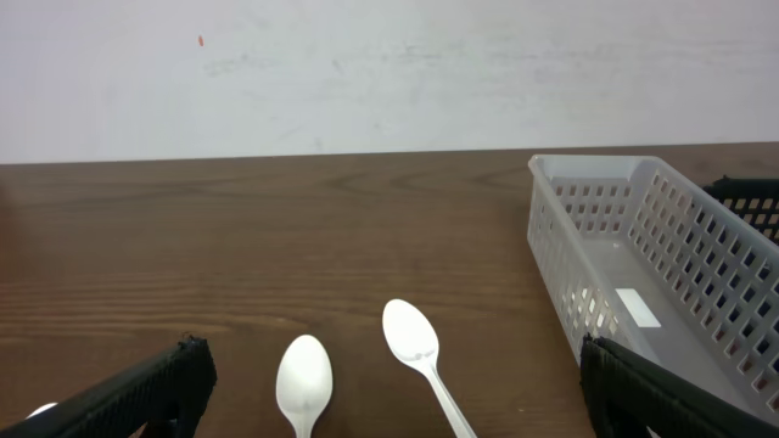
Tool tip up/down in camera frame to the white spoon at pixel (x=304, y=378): down
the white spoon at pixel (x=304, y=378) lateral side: left
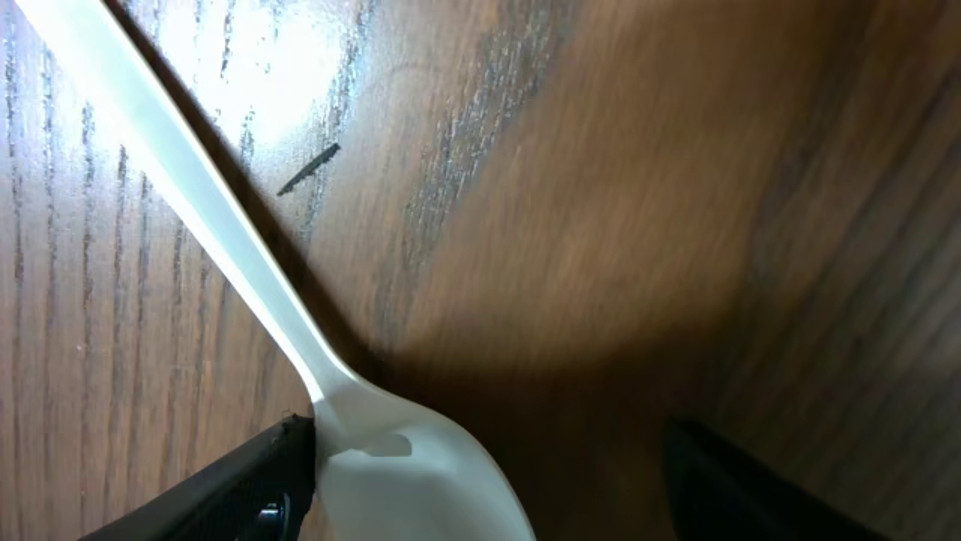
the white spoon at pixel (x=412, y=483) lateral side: left
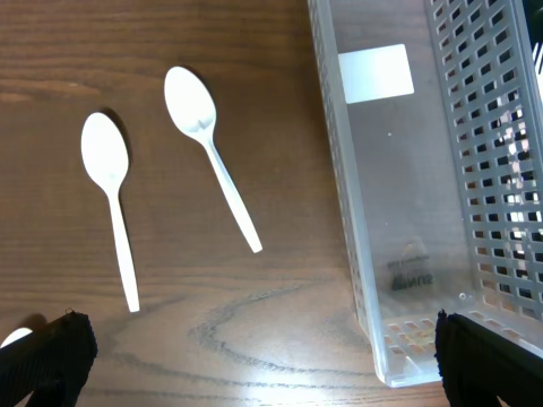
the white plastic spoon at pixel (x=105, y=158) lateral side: left
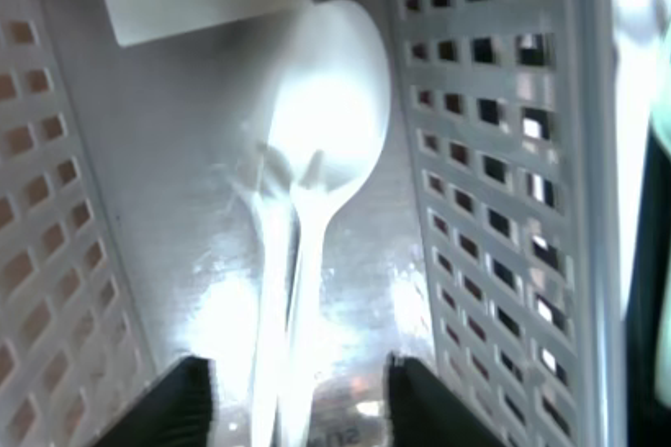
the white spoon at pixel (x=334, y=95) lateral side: right
